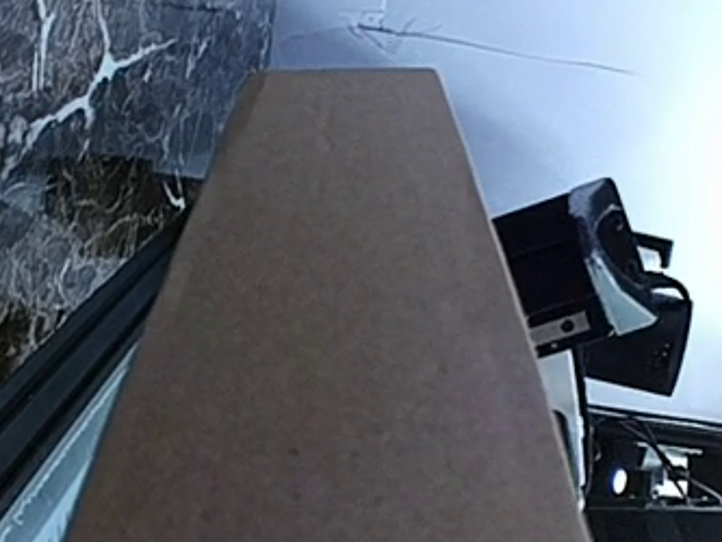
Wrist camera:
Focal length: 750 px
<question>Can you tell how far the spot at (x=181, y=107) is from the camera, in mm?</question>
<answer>approx. 451 mm</answer>
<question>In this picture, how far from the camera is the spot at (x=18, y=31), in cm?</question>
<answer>approx. 23.3 cm</answer>
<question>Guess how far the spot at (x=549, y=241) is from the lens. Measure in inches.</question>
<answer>approx. 12.9 in</answer>
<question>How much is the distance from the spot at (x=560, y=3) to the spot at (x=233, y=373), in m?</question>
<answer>approx. 0.763 m</answer>
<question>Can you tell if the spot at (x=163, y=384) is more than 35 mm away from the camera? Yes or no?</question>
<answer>yes</answer>
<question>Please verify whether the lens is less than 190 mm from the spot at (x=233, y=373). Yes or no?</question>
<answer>yes</answer>
